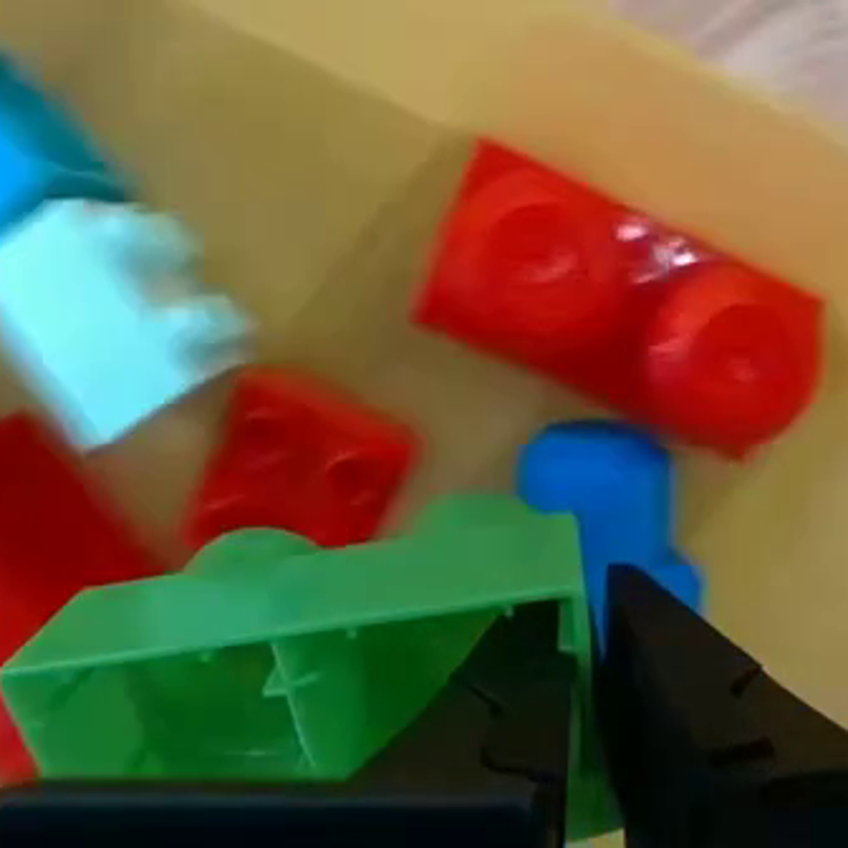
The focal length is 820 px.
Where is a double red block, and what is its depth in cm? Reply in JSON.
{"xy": [574, 288], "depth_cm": 11.5}
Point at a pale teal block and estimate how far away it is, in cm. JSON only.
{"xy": [114, 331], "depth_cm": 12.0}
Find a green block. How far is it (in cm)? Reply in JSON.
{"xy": [248, 667], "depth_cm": 9.8}
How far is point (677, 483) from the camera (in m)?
0.162
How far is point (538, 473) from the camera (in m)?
0.135
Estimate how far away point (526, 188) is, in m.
0.115
